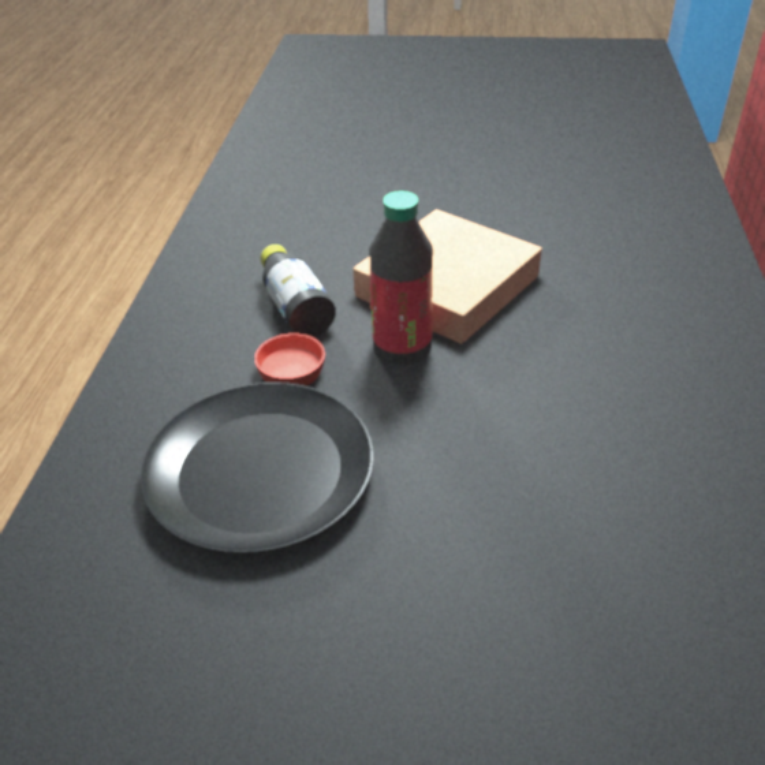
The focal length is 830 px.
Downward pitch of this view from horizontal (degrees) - 41°
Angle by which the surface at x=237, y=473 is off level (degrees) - 0°
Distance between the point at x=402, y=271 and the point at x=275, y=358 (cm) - 16 centimetres
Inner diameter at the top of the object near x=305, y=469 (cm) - 19 centimetres
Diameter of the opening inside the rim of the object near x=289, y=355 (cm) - 6 centimetres
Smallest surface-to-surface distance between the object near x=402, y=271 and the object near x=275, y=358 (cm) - 5 centimetres
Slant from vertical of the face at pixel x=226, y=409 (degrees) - 66°
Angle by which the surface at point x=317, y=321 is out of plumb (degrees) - 0°
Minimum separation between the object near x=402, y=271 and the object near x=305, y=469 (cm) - 8 centimetres
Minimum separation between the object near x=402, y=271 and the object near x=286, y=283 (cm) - 4 centimetres
